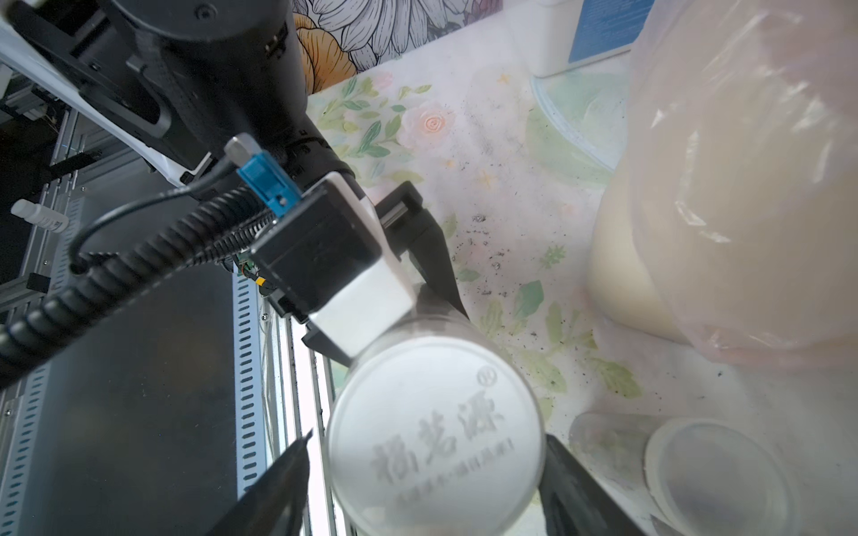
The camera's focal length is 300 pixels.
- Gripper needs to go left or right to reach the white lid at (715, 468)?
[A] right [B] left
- A
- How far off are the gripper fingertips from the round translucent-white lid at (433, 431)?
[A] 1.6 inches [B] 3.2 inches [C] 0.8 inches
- C
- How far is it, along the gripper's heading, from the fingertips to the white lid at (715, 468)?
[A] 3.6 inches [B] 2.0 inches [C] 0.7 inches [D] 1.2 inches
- D
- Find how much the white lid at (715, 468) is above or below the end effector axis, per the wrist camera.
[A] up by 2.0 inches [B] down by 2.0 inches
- B
